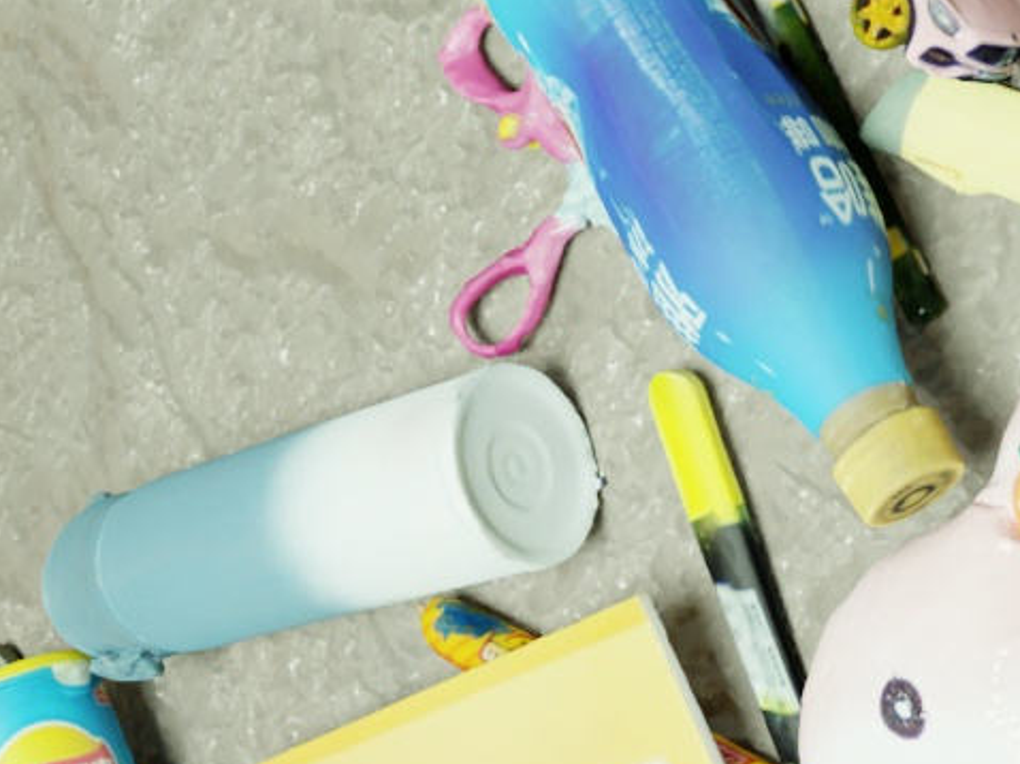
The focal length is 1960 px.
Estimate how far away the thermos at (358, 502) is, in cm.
64.8
